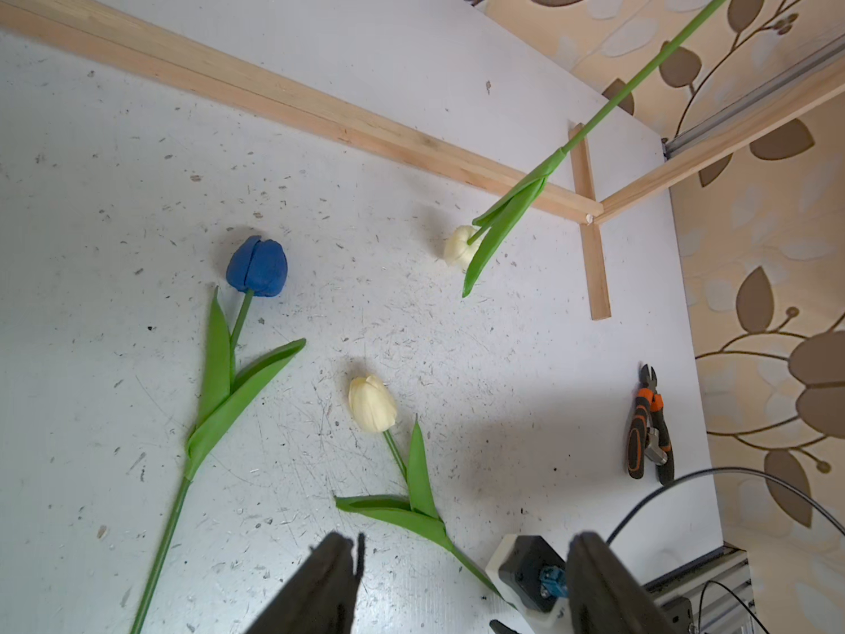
<question>How much up-down offset separates the blue tulip from the TCP's approach line in the tool frame? Use mm.</question>
<answer>Offset is 4mm up.</answer>
<question>In the left-right direction, how far is the blue tulip from the fingers? Use mm.</question>
<answer>Just about 146mm left.</answer>
<question>Camera distance of the blue tulip? Use mm.</question>
<answer>Approximately 267mm.</answer>
